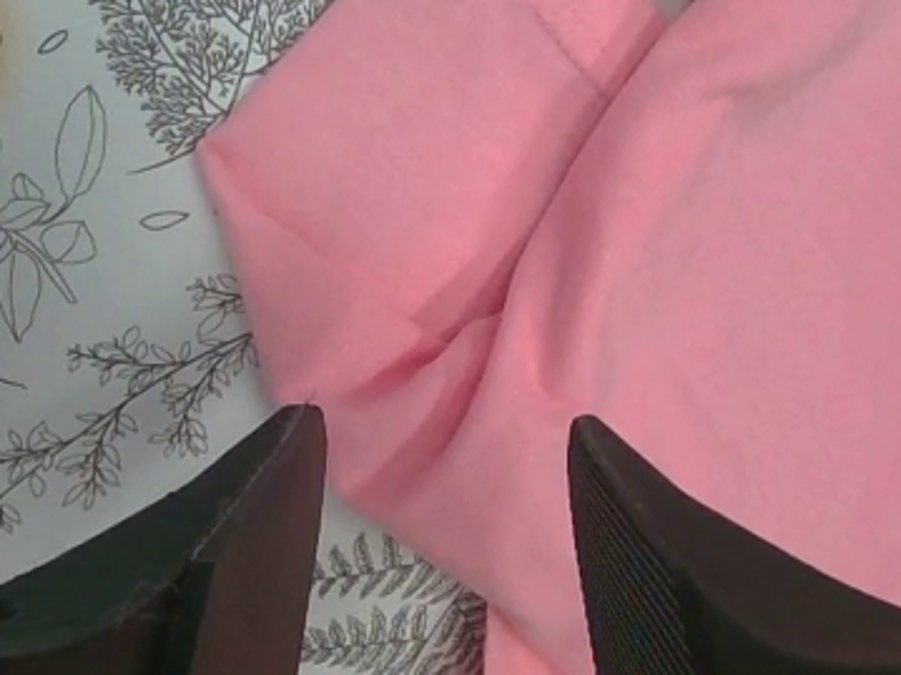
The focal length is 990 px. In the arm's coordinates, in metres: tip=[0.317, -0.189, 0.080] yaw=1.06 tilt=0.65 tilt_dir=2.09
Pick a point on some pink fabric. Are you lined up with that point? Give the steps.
Pink fabric: at (882, 239)
Spot straight below the gripper: (339, 317)
Gap right in the picture ≈ 0.132 m
Gap up in the picture ≈ 0.006 m
Picture right, in the arm's axes = (cos(yaw), sin(yaw)) = (cos(1.06), sin(1.06)) = (0.489, 0.872)
Picture up, in the arm's axes = (-sin(yaw), cos(yaw)) = (-0.872, 0.489)
Move = gap right × picture right + gap up × picture up = 0.132 × (0.489, 0.872) + 0.006 × (-0.872, 0.489) = (0.059, 0.118) m
Goal = tip + move = (0.317, -0.189) + (0.059, 0.118) = (0.376, -0.071) m
Distance to move = √(0.059² + 0.118²) = 0.132 m
Lined up (within 0.02 m)? 0.132 ≥ 0.02, so no
